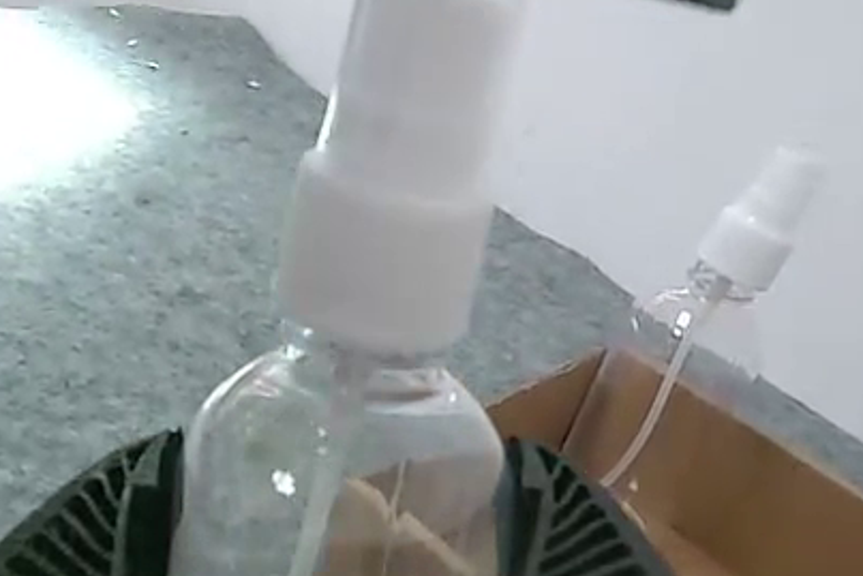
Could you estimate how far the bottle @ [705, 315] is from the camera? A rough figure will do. roughly 29 centimeters
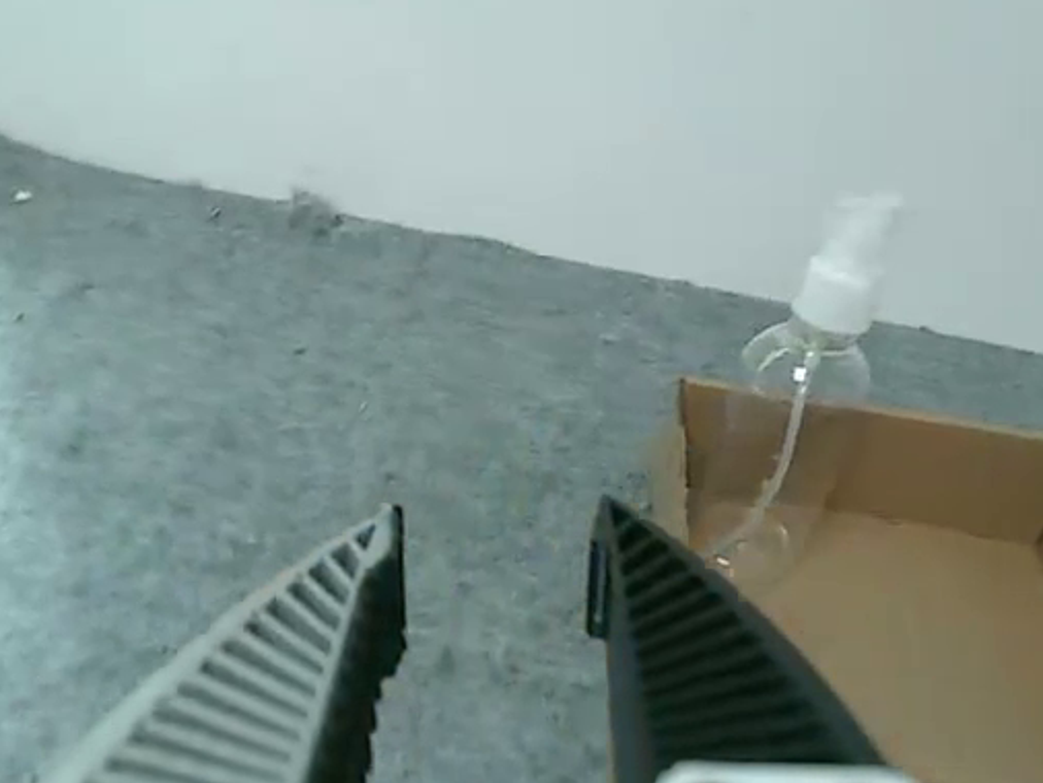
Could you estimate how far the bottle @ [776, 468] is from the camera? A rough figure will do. roughly 31 centimeters
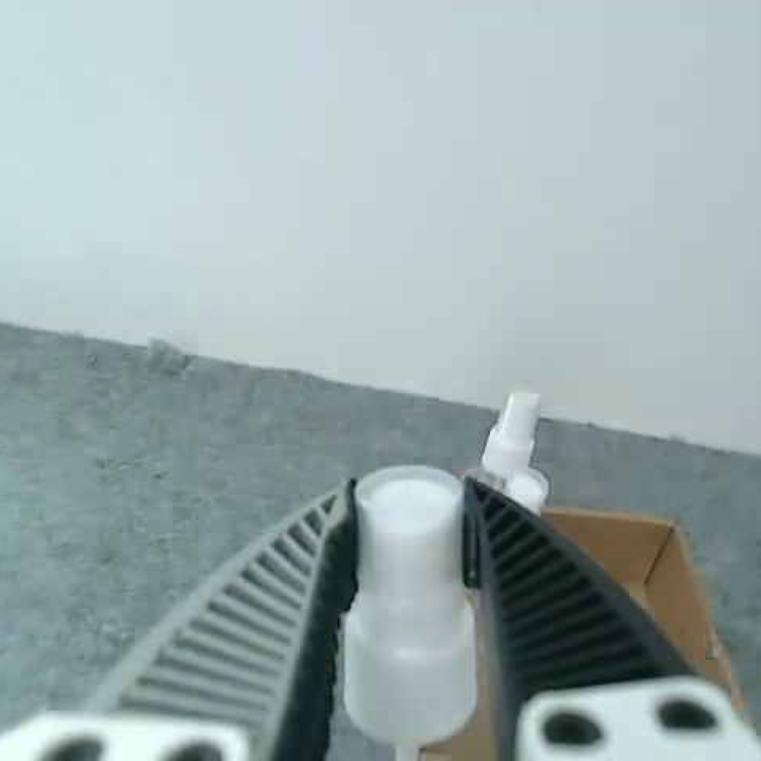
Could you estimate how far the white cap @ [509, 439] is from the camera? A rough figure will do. roughly 34 centimeters
